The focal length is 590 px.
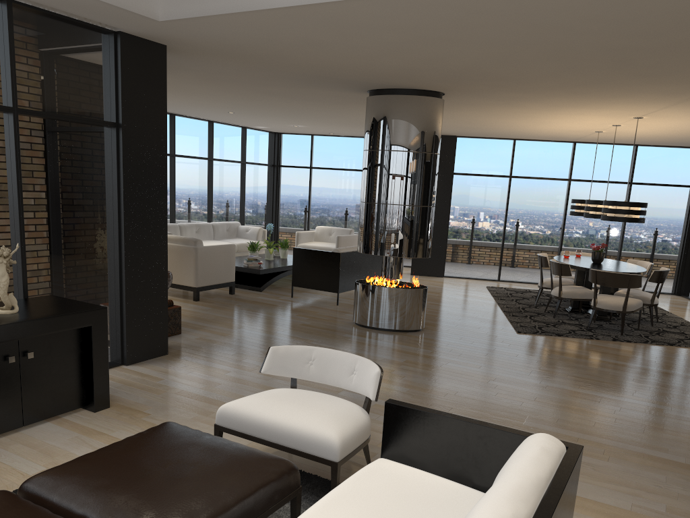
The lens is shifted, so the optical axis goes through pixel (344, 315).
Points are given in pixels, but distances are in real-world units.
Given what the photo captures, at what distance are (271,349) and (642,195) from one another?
999 centimetres

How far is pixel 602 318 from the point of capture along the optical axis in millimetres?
8384

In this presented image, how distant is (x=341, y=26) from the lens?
415 cm

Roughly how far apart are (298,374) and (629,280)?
213 inches

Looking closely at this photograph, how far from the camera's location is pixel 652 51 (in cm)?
433

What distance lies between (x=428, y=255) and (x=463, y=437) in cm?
477

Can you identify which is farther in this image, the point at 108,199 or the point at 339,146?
the point at 339,146

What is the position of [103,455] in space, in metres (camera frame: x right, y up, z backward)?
(-1.02, -0.59, -2.52)

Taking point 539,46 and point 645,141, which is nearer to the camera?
point 539,46

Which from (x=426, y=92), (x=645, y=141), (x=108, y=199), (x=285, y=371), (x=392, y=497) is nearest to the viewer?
(x=392, y=497)

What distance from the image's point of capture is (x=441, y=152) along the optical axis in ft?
37.5

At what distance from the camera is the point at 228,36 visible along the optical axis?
4641 millimetres

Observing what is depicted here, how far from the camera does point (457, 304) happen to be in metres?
9.10

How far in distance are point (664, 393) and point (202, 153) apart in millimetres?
8948

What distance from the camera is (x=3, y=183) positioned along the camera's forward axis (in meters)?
4.15

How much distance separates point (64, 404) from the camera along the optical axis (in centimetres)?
404

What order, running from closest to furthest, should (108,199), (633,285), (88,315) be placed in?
(88,315), (108,199), (633,285)

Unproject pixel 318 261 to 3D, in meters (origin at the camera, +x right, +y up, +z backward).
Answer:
(-0.38, 0.78, -8.52)

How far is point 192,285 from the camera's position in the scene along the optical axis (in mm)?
8140

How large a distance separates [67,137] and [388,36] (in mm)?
2529

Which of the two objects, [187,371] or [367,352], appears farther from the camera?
[367,352]

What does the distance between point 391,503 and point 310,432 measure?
2.93ft

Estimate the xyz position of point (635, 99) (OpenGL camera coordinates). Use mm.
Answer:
(3095, 2303, -6331)
